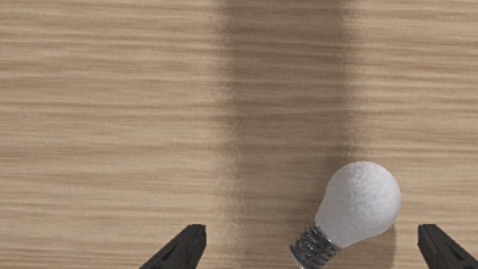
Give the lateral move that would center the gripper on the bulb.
Right by 1.4 cm

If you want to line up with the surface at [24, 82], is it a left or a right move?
Left

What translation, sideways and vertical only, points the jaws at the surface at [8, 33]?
Left by 12.5 cm, up by 6.2 cm

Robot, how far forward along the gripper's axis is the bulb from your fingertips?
Roughly 2.9 cm

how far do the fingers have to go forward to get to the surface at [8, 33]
Roughly 5.8 cm

